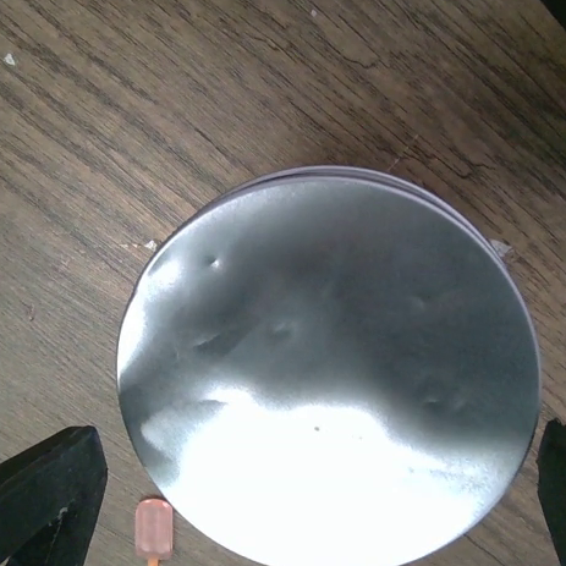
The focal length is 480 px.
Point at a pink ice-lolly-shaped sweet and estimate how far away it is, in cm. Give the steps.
Position in the image: (152, 514)
Edge pixels: (135, 537), (172, 537)
Size in the image = 172 - 135 = 37 px
Actual size ≈ 1.6 cm
Distance = focal length × actual size / size in the image = 480 × 1.6 / 37 = 20.8 cm
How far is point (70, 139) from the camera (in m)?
0.150
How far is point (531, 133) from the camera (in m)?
0.146
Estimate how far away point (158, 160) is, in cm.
15.1
